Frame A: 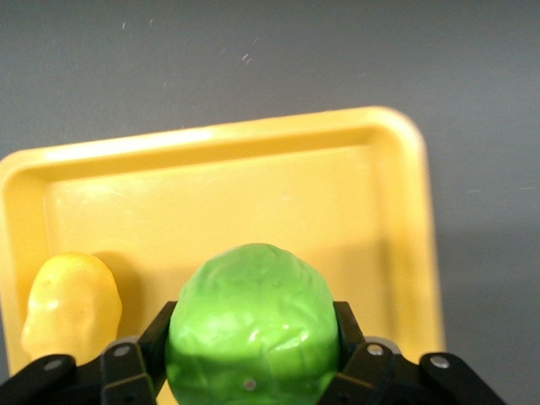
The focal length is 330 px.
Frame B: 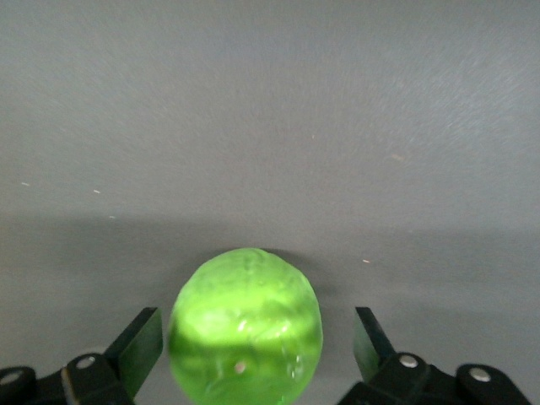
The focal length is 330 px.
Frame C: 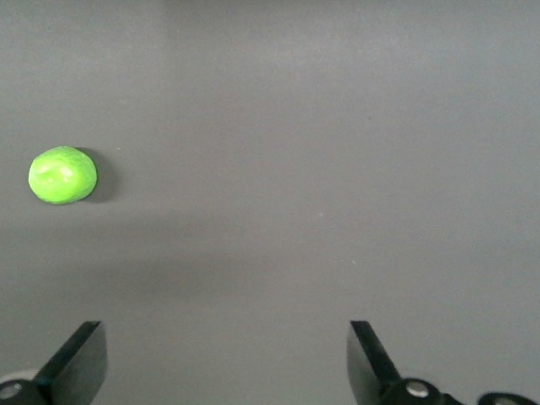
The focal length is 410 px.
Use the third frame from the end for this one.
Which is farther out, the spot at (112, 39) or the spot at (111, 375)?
the spot at (112, 39)
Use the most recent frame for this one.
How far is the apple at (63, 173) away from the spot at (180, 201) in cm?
15.5 centimeters
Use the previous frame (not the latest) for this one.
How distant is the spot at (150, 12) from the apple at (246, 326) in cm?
17.5 centimeters
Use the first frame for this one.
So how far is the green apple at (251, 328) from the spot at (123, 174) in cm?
20.7 centimeters
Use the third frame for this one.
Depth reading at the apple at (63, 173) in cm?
49.2 centimeters
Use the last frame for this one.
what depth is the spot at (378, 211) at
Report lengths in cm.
58.9 centimeters
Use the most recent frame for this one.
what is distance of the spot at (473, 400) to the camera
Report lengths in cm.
67.0 centimeters
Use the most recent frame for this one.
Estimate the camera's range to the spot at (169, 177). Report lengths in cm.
56.1 centimeters
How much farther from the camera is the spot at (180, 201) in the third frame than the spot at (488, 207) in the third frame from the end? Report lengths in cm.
30.7 centimeters
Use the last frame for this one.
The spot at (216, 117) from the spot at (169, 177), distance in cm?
10.4 centimeters
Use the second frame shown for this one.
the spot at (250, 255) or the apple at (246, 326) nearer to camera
the apple at (246, 326)
